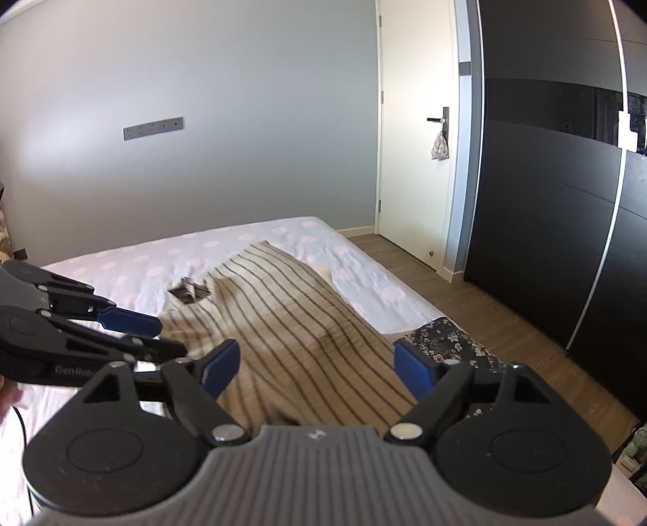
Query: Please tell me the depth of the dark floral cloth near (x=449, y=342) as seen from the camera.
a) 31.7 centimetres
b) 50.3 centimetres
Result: b)
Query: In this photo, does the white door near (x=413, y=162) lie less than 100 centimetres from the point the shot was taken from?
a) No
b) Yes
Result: a)
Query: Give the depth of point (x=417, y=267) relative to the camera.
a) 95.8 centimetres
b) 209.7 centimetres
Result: b)
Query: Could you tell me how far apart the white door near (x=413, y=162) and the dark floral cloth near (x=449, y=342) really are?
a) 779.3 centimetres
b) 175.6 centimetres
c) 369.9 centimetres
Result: b)
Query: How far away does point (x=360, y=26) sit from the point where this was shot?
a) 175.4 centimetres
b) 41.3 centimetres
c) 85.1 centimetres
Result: a)
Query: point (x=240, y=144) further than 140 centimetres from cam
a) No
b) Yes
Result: b)
